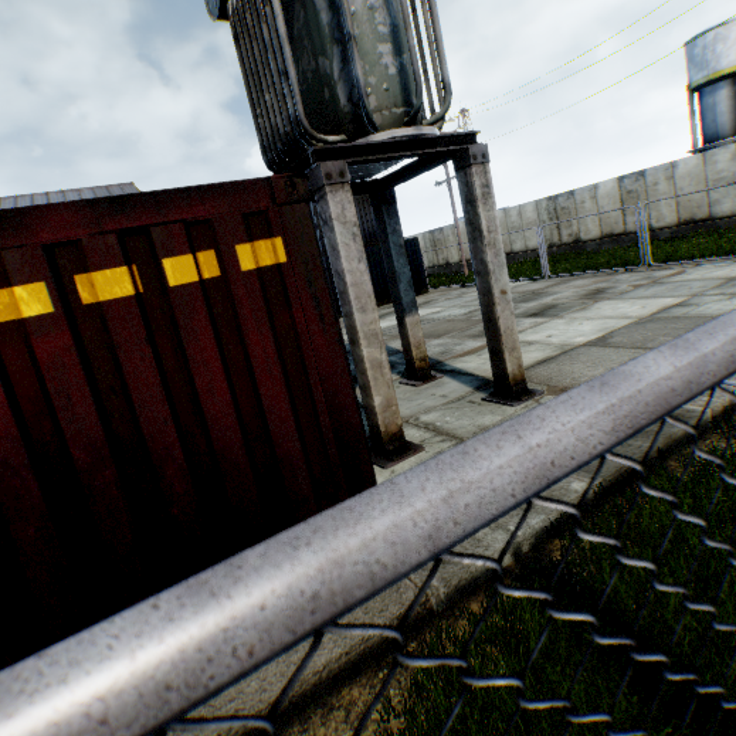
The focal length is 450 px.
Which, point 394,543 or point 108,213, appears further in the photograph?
point 108,213

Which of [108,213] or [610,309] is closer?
[108,213]

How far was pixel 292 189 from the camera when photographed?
2.90m

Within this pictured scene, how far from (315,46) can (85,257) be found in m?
4.65

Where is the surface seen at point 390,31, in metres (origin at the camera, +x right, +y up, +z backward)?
(0.26, 3.92, -5.10)

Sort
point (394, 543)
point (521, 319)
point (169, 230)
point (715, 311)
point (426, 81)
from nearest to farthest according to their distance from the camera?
point (394, 543), point (169, 230), point (426, 81), point (715, 311), point (521, 319)

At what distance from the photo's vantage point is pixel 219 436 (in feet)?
9.18

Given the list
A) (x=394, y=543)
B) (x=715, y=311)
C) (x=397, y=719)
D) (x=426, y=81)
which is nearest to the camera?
(x=394, y=543)

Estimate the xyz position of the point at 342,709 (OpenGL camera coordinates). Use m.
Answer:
(-0.16, -2.02, -2.81)

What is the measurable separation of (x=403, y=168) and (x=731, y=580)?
6.24 meters

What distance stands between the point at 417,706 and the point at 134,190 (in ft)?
184

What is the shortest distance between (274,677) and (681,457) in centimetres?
418

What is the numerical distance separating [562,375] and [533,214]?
934 inches

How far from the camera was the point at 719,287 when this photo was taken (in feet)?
34.9

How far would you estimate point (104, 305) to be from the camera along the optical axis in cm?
240

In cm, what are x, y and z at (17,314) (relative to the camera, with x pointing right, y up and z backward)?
(-181, 28, -222)

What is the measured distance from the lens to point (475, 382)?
7.74 m

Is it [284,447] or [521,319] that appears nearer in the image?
[284,447]

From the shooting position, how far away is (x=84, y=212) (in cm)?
231

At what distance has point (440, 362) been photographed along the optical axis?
951cm

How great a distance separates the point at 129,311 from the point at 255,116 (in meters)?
4.99

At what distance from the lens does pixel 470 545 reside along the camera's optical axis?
3741mm

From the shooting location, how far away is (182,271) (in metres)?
2.59
